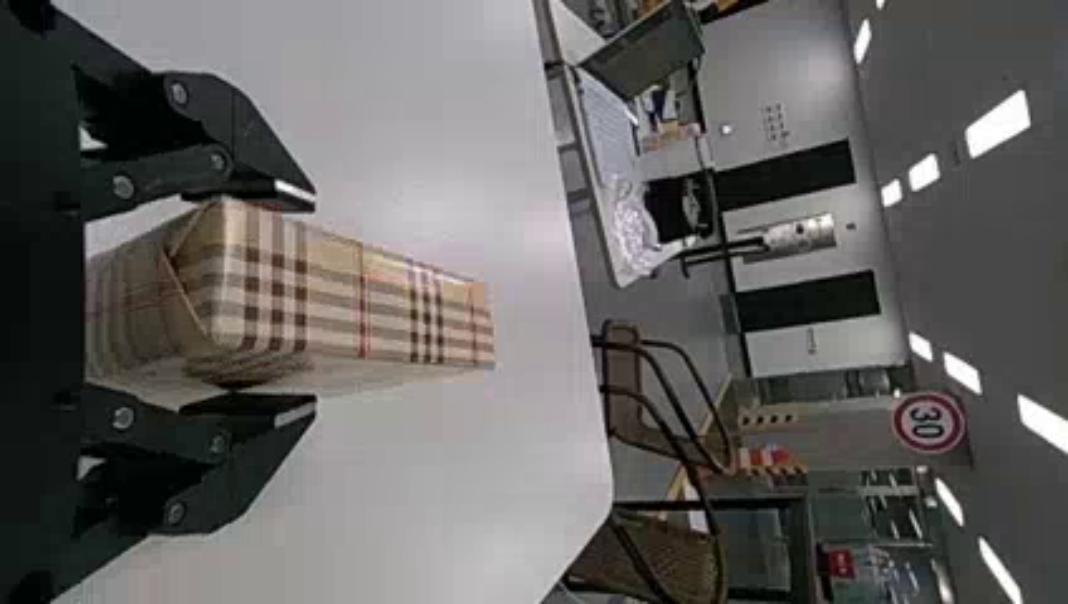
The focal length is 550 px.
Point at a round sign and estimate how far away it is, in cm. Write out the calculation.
Location: (928, 413)
Opposite edges: (928, 393), (928, 454)
Span in pixels = 454 - 393 = 61 px
Real span: about 46.6 cm
Depth = focal length * real span / span in pixels = 550 * 46.6 / 61 = 420.2 cm
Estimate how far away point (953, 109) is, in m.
5.084
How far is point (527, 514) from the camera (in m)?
0.436
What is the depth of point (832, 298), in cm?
937.3
